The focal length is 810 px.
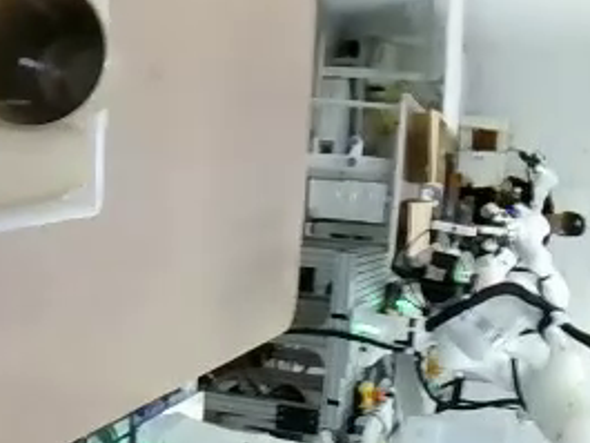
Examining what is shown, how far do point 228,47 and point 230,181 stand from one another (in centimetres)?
16.7

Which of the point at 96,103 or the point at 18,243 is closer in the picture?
the point at 96,103

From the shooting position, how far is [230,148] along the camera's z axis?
1.001m

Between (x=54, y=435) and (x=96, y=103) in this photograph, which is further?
(x=54, y=435)

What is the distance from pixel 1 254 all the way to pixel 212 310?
431 mm

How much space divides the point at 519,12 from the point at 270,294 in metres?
3.334

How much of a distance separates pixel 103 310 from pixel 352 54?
437.7 cm

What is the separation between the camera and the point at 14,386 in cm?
60.7

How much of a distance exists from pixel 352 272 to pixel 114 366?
2057 mm

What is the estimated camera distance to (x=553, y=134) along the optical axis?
4.580 meters

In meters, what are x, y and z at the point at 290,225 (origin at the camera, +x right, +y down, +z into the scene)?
(-0.006, 0.006, 1.262)

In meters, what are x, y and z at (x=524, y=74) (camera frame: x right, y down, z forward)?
(1.365, -0.896, 4.647)

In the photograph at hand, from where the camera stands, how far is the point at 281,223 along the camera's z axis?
1214 millimetres

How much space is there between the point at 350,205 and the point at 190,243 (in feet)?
10.081

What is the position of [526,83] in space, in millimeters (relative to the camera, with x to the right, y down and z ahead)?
(1376, -843, 4646)

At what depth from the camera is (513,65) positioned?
468.9 cm

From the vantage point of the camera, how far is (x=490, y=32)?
14.440 feet

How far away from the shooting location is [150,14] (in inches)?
30.77

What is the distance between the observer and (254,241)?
3.635 feet

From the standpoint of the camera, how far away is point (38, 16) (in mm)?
454
